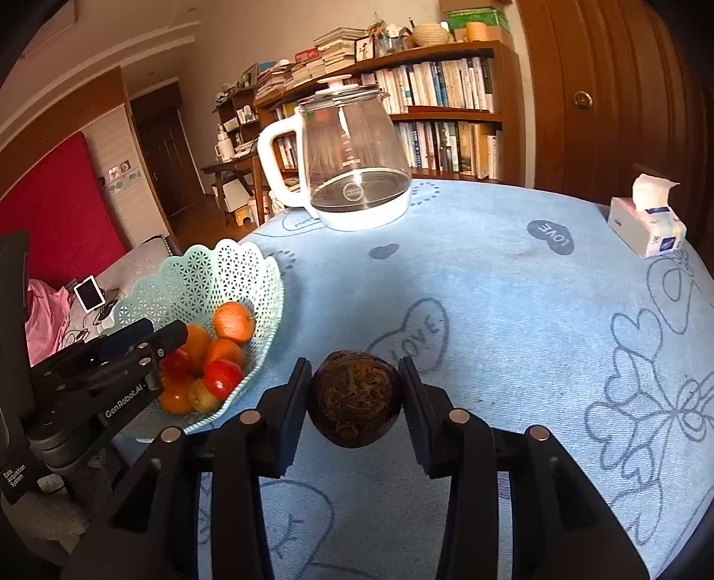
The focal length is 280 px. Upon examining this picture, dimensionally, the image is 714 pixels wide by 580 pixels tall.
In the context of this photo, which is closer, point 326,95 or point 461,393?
point 461,393

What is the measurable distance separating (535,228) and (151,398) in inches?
15.74

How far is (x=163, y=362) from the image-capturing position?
17.4 cm

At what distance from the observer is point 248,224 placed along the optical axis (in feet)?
8.816

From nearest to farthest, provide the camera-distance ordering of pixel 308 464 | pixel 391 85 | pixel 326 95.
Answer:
1. pixel 308 464
2. pixel 326 95
3. pixel 391 85

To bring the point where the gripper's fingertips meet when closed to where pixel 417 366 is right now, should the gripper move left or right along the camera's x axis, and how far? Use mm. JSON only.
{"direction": "right", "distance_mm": 44}

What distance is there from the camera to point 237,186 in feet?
8.947

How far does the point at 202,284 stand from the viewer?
277 mm

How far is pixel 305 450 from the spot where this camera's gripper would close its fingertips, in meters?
0.078

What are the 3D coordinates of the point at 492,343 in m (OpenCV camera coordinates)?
(0.105, 0.038, 0.188)

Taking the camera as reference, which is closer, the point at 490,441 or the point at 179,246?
the point at 490,441

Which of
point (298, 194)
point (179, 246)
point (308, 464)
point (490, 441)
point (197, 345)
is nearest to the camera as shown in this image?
point (490, 441)

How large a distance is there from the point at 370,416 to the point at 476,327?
13.9 cm

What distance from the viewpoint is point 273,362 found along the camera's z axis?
217mm

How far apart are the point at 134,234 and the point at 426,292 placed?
12.776 ft

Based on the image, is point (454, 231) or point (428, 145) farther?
point (428, 145)

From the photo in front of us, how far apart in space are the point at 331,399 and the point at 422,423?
3.9cm

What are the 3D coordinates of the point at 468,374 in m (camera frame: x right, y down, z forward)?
(0.080, 0.057, 0.175)

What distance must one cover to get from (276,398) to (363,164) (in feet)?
0.976

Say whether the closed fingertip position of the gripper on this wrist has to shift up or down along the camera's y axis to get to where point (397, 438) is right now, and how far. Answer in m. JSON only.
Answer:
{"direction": "down", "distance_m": 0.054}

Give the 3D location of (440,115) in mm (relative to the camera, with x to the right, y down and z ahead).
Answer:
(315, -651, 819)

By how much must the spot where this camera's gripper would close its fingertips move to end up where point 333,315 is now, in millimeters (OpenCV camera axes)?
(-20, -17, 115)

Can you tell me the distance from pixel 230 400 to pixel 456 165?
1.106 meters

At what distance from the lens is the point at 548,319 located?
0.616 feet

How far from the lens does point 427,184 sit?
426 millimetres

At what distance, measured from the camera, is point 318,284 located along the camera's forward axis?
281 millimetres

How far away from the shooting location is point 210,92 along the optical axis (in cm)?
246.4
